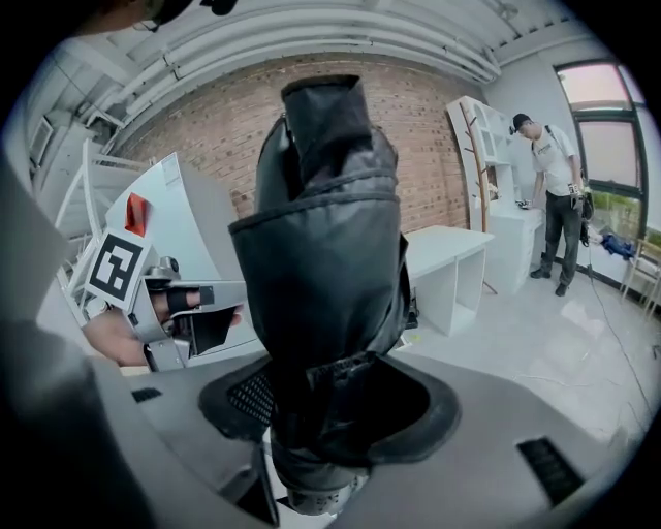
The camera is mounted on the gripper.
The scene depth at the point at (406, 207) is 47 in.
The depth of the point at (453, 185) is 47 in.
Measured point to point, the point at (406, 207) and the folded black umbrella at (325, 268) are 55 in apart.
The depth of the point at (227, 207) is 31 in.
Of the point at (439, 219) and the point at (380, 240), the shallower in depth is the point at (380, 240).
